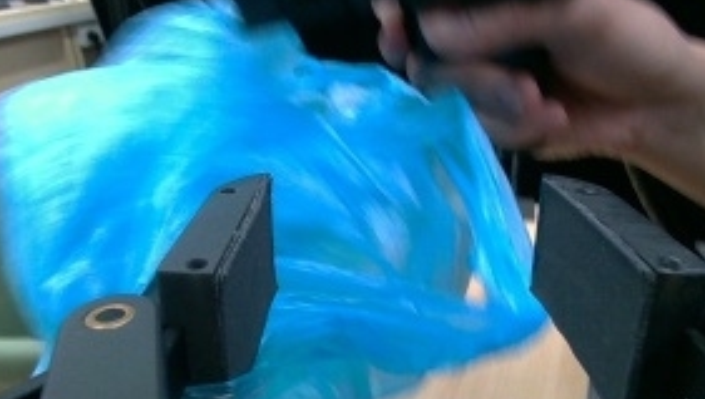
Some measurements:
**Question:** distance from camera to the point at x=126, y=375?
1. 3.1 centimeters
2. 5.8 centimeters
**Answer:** 2. 5.8 centimeters

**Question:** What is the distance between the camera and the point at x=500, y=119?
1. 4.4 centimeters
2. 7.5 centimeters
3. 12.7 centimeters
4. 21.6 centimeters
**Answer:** 4. 21.6 centimeters

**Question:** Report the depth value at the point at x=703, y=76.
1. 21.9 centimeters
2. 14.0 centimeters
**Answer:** 1. 21.9 centimeters

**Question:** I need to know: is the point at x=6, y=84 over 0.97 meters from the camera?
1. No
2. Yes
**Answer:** 2. Yes

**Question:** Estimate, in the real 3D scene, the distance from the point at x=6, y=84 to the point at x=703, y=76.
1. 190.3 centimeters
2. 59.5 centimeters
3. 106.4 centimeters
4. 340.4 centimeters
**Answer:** 1. 190.3 centimeters

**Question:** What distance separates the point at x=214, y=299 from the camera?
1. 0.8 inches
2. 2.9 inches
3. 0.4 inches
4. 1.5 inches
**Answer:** 2. 2.9 inches

